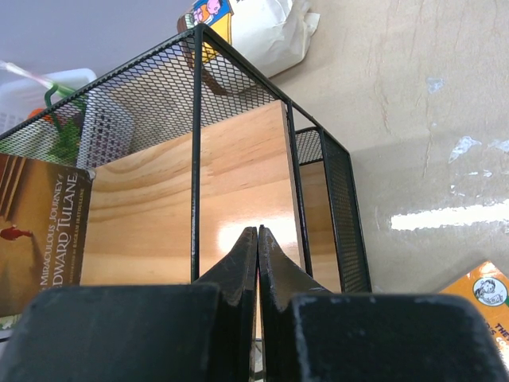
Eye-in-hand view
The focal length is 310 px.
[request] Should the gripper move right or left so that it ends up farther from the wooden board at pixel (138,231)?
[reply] Right
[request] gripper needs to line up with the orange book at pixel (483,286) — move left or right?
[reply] Right
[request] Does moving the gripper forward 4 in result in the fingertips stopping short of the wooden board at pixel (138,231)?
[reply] No
